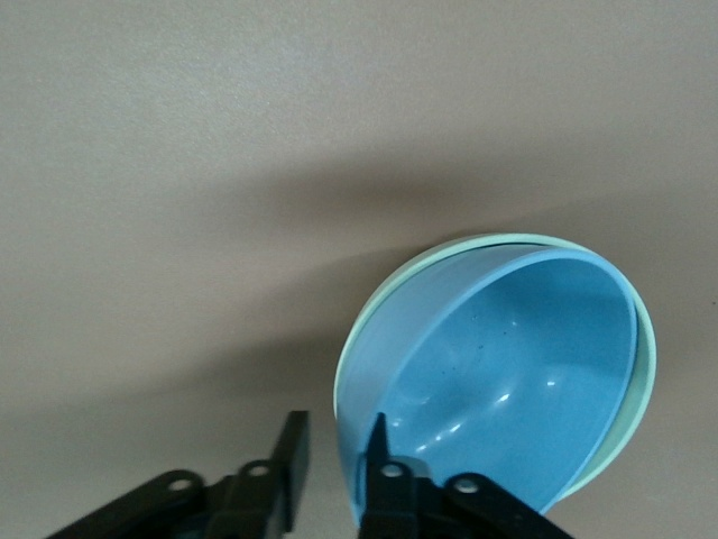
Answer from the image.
Prompt: Lining up with the blue bowl at pixel column 516, row 359 — what's the left/right and up/down move for the gripper? Tell me briefly.
Response: About 0.084 m right and 0.018 m up.

Prompt: Lining up with the green bowl at pixel column 641, row 394 — what's the left/right and up/down move for the gripper? Tell me briefly.
Response: About 0.129 m right and 0.009 m up.

Prompt: Measured only along the gripper's pointing direction, how far away from the fingertips is the blue bowl at pixel column 516, row 359? Tell me briefly.
Response: 0.044 m more.

